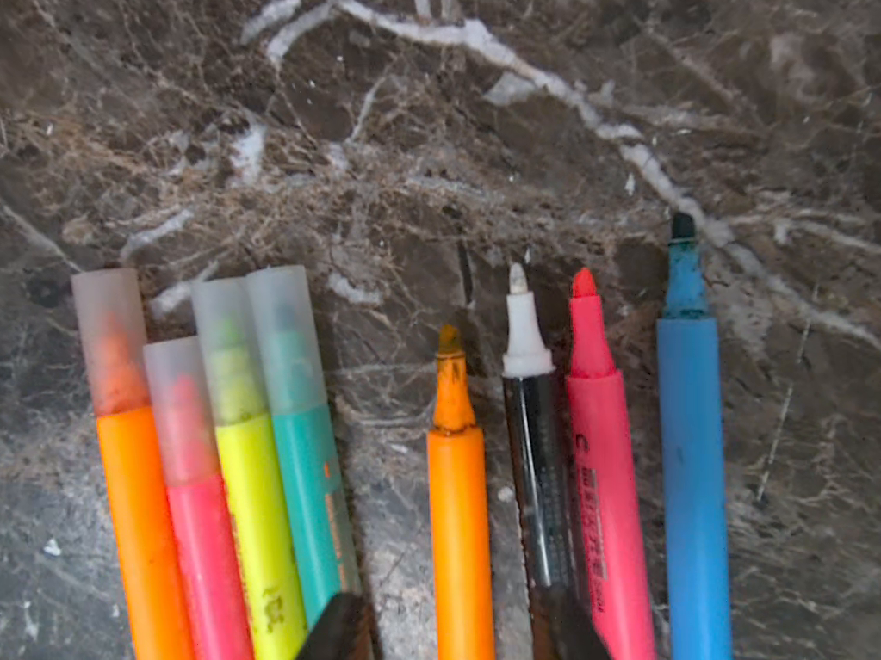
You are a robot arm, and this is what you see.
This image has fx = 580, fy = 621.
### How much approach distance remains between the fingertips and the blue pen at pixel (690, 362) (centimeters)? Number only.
6.2

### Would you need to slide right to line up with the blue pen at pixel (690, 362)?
yes

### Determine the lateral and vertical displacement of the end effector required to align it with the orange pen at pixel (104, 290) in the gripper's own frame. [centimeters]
left by 9.1 / up by 2.1

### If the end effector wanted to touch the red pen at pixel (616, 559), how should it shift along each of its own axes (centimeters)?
right by 4.2 / down by 3.5 / forward by 4.2

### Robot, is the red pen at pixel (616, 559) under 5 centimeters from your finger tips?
no

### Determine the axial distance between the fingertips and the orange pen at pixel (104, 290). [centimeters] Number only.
7.3

